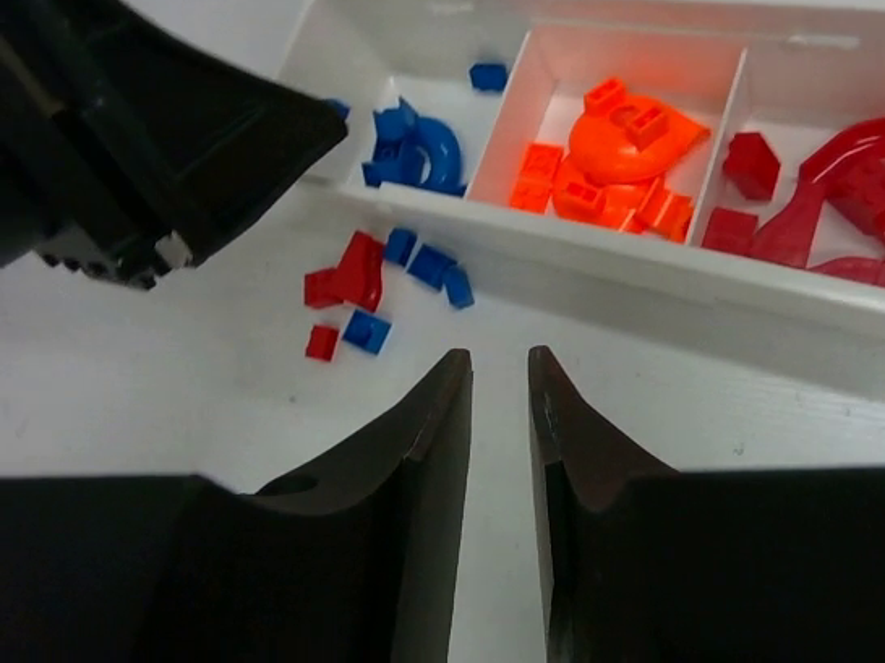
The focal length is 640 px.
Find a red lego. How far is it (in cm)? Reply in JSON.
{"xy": [751, 167], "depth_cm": 22.8}
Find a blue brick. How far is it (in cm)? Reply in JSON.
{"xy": [401, 242], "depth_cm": 29.4}
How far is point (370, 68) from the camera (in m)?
0.32
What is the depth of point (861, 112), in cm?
23.4
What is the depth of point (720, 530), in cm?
3.2
